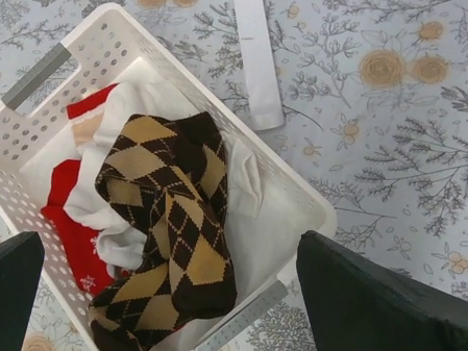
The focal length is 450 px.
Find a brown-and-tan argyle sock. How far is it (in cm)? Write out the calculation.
Position in the image: (161, 182)
Edge pixels: (154, 117), (164, 336)
Apparent size = √((164 - 154)² + (336 - 117)²) = 219 px
Real size ≈ 19.6 cm
Depth = focal length × real size / apparent size = 450 × 19.6 / 219 = 40.3 cm
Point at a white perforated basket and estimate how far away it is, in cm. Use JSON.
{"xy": [118, 53], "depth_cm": 47.4}
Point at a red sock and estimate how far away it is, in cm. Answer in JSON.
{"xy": [78, 235], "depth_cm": 42.8}
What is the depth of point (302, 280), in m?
0.143
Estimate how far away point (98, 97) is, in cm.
48.2
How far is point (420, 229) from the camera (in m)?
0.378
